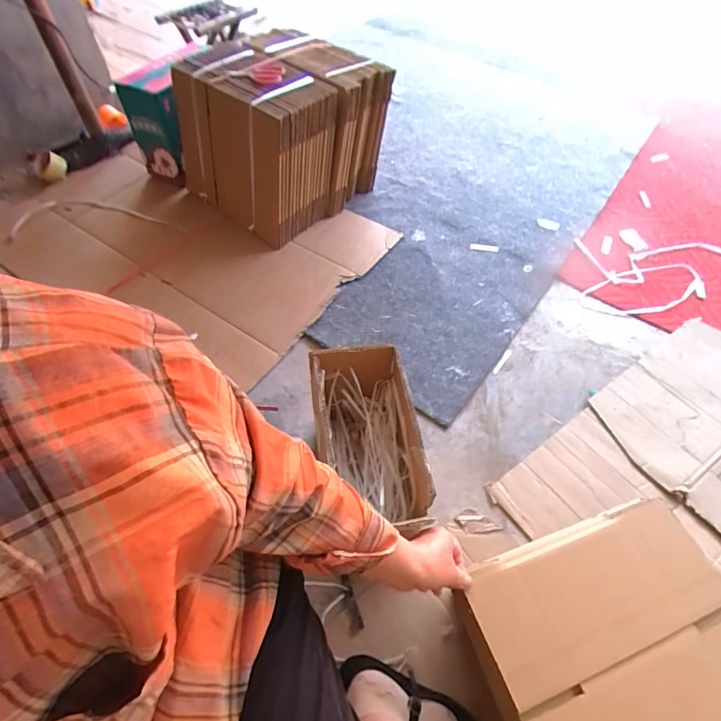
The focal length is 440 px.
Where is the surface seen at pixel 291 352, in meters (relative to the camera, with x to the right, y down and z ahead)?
(-0.157, -0.019, 0.994)

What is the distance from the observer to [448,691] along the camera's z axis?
0.646 m

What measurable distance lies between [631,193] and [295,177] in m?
1.117

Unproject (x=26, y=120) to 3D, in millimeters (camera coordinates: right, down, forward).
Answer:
(-1061, -763, 1393)

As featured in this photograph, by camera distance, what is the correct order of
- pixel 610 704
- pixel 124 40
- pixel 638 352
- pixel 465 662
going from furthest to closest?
pixel 124 40, pixel 638 352, pixel 465 662, pixel 610 704

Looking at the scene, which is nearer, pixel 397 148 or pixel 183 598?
pixel 183 598

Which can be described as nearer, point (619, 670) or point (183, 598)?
point (183, 598)

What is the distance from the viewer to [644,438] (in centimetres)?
89.0

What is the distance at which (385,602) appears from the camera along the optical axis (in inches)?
28.17

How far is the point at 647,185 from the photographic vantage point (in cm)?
146.9

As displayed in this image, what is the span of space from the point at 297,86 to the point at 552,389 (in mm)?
914

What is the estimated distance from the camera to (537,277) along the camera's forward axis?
1174 mm

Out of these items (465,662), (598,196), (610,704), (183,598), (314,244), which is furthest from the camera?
(598,196)

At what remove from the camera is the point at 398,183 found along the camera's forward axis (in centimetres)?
140.2

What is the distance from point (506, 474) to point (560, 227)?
2.764ft

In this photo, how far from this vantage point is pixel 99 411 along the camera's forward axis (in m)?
0.192

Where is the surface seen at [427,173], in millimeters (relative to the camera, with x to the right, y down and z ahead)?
(220, -619, 1450)

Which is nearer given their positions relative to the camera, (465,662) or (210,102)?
(465,662)

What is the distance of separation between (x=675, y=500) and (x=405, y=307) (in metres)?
0.675

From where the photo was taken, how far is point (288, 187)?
1111 millimetres

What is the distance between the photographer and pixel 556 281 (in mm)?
1143

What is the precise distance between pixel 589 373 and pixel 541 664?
658 millimetres

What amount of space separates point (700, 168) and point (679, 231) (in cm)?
36.6
